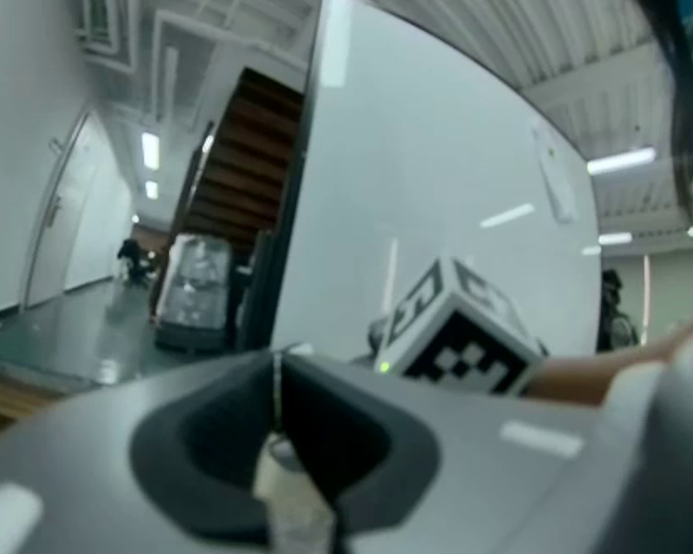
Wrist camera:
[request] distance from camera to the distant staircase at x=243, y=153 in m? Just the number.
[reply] 2.37
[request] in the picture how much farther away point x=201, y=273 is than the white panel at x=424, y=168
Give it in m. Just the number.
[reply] 1.71
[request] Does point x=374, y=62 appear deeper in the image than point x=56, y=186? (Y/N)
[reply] N
